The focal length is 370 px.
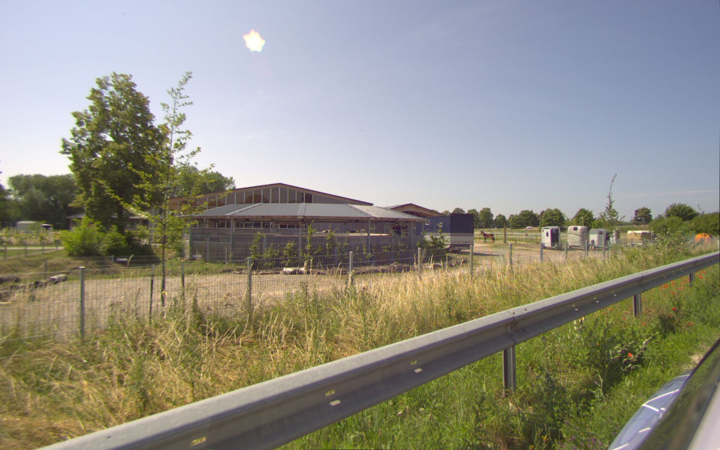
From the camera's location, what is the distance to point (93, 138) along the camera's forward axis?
103 feet

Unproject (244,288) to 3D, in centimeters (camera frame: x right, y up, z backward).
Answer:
(-400, -236, -1348)

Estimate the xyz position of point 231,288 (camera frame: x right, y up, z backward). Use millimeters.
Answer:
(-4500, -2364, -13574)

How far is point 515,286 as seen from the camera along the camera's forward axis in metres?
9.05

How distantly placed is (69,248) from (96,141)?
444 inches

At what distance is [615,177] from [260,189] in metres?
38.3

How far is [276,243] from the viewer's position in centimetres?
2094

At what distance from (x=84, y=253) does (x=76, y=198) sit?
7572mm

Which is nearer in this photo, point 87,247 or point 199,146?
point 199,146

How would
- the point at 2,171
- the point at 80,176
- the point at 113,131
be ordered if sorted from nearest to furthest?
the point at 2,171 → the point at 80,176 → the point at 113,131

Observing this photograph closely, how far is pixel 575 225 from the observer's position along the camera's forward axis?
149ft

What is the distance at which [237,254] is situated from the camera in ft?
70.2

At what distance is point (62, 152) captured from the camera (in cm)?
2977

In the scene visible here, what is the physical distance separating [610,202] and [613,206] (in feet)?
0.95

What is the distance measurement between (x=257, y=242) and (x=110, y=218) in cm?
1443

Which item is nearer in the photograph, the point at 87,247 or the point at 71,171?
the point at 87,247

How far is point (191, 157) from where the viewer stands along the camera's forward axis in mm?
7615

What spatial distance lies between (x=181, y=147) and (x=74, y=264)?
2157 centimetres

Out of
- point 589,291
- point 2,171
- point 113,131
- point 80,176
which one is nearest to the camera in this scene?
point 589,291

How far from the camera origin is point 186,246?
80.9 ft

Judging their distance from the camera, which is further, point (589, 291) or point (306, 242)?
point (306, 242)

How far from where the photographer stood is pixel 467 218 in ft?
114

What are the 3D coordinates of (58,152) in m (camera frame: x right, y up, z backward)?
(-23.63, 5.24, -29.63)
